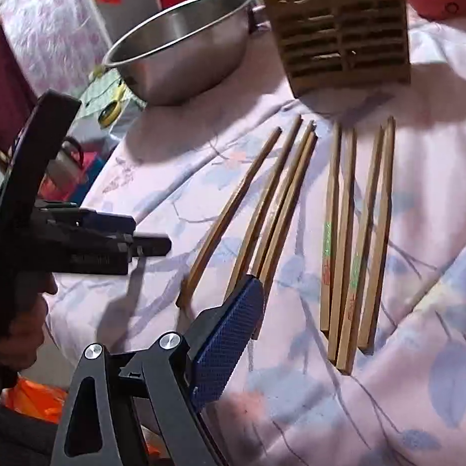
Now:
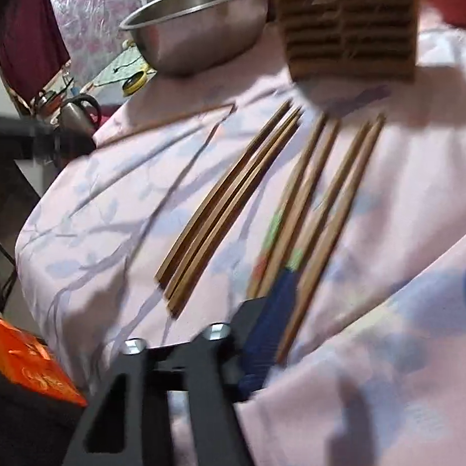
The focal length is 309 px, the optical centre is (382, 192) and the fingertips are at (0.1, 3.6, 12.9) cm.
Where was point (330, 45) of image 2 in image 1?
[329, 59]
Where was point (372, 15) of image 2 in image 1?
[368, 27]
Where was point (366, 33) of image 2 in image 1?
[364, 44]
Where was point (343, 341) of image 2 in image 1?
[416, 319]
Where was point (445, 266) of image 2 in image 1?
out of view
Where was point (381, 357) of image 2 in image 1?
[449, 324]
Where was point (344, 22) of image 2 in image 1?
[341, 35]
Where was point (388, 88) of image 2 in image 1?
[388, 92]
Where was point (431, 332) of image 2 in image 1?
out of view
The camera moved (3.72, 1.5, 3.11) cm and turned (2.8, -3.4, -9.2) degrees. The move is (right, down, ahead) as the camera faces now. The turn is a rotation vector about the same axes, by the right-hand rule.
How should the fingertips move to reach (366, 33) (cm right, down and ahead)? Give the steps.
In image 1: (364, 44)
Lens distortion: noticeable, but triangulation still works here
Without the rotation = (364, 44) rotated by (-2.8, 3.4, 9.2) degrees = (405, 63)
Disparity in x = 405 − 366 = 39 px
Pixels from centre = 405 − 382 = 23 px
Depth = (focal length × move right − pixels from centre × move ahead) / disparity = (309 × 3.72 − 23 × 3.11) / 39 = (1149.48 − 71.53) / 39 = 1077.95 / 39 = 27.6 cm
Right of the camera ≈ -1.6 cm
Down from the camera ≈ -15.6 cm
From the fingertips = (right, down, depth) − fingertips = (-1.6, -15.6, 27.6) − (0.1, 3.6, 12.9) = (-1.7, -19.2, 14.7) cm
Between the fingers? no
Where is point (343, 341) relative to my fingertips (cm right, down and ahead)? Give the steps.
In image 1: (416, 319)
Lens distortion: noticeable, but triangulation still works here
Without the rotation = (416, 319) rotated by (-2.8, 3.4, 9.2) degrees = (413, 343)
Disparity in x = 413 − 343 = 70 px
Pixels from centre = 413 − 382 = 31 px
Depth = (focal length × move right − pixels from centre × move ahead) / disparity = (309 × 3.72 − 31 × 3.11) / 70 = (1149.48 − 96.41) / 70 = 1053.07 / 70 = 15.0 cm
Right of the camera ≈ -2.1 cm
Down from the camera ≈ 8.0 cm
From the fingertips = (right, down, depth) − fingertips = (-2.1, 8.0, 15.0) − (0.1, 3.6, 12.9) = (-2.2, 4.4, 2.1) cm
Between the fingers? no
